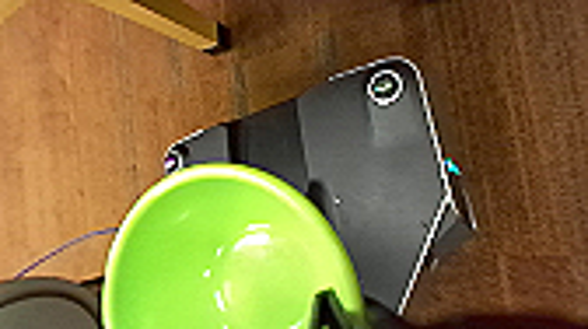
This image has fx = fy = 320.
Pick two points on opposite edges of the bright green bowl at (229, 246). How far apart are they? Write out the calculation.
Actual size ≈ 10.9 cm
Edges: (113, 246), (341, 246)
Size in pixels = 341 - 113 = 228 px
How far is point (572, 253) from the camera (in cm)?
63.2
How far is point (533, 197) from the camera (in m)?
0.66
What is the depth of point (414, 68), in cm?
50.0
